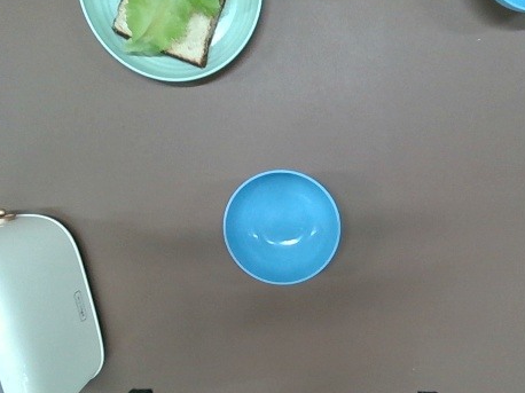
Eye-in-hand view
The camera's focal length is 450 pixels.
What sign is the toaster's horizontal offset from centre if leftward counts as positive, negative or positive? positive
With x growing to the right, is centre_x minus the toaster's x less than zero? no
